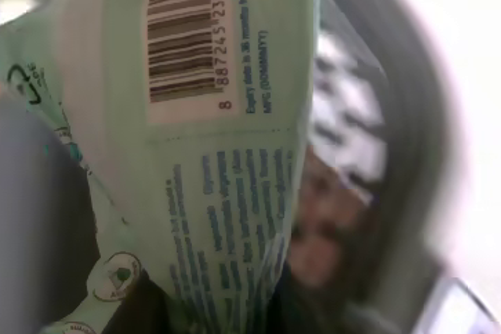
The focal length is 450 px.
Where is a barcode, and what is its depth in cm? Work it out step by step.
Location: (189, 54)
Endpoints: (145, 42), (229, 38)
Apparent size = √((229 − 145)² + (42 − 38)²) = 84 px
Real size ≈ 1.4 cm
Distance = focal length × real size ÷ apparent size = 450 × 1.4 ÷ 84 = 7.5 cm
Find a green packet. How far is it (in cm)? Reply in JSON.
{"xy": [155, 64], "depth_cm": 7.7}
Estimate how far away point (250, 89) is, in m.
0.075
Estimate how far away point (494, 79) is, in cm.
39.2
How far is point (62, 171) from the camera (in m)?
0.364
